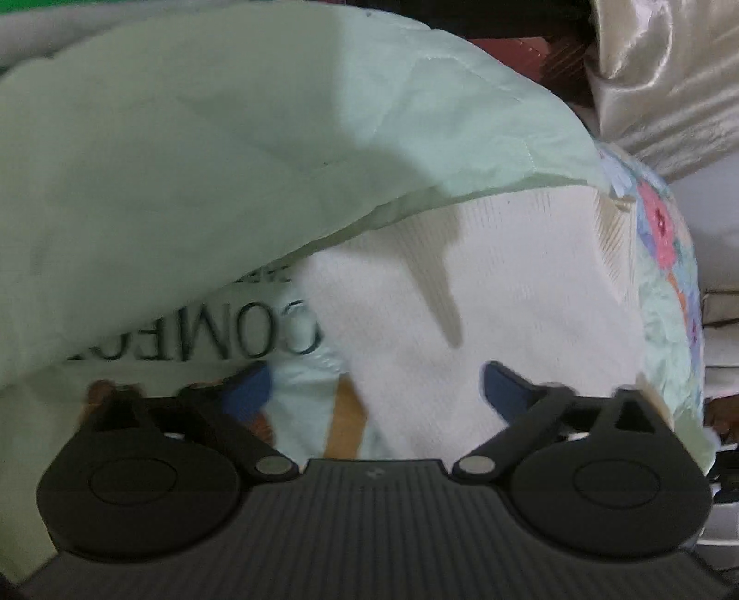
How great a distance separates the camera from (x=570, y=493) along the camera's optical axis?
4.8 cm

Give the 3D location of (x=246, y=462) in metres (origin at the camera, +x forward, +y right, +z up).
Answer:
(0.063, -0.027, -0.035)

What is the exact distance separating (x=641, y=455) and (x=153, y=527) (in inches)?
3.84

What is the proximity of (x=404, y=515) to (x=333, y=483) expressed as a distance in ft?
0.05

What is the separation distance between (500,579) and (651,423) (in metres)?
0.06

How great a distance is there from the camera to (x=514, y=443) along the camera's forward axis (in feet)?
0.23

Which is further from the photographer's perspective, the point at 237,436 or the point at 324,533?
the point at 237,436

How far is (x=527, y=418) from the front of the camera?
0.08 meters

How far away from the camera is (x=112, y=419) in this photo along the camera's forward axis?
6.8 cm

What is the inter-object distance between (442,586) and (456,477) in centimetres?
2.7

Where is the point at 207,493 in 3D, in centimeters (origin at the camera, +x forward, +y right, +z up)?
(5.1, -3.1, -3.7)

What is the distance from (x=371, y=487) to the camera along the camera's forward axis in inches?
2.24

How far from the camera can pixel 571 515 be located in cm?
4.4

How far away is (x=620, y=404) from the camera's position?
0.08 m

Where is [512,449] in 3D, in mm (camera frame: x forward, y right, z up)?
(66, 30, -34)

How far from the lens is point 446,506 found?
51 millimetres

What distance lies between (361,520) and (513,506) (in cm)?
2.7

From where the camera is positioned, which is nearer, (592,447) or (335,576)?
(335,576)

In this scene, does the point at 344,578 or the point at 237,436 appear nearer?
the point at 344,578

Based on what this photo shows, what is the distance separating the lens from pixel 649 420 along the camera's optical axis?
2.57 inches

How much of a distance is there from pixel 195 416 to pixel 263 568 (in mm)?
52
